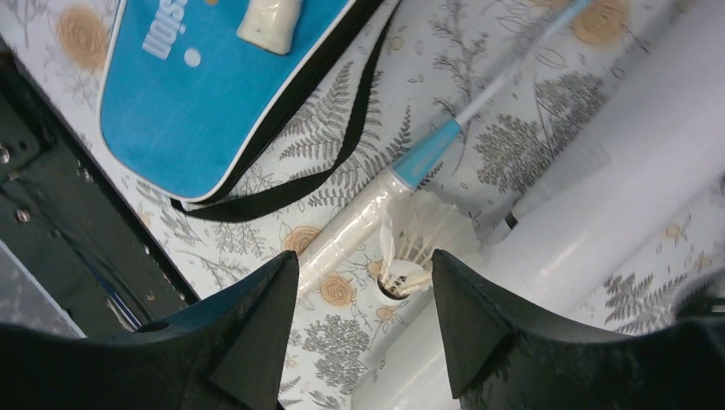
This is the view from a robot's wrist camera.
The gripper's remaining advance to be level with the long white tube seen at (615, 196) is 0.041 meters.
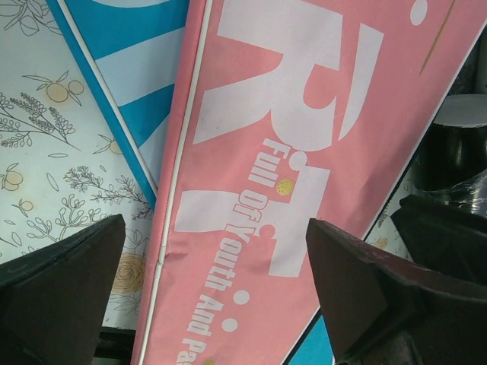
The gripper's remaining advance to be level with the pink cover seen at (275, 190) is 0.057 meters.
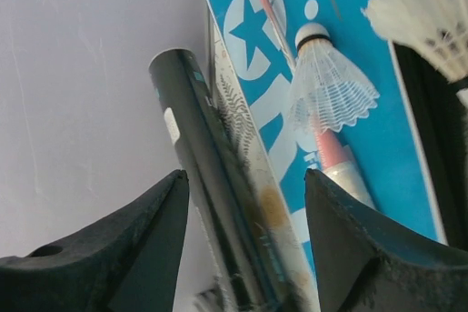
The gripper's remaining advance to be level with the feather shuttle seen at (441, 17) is 0.081 meters.
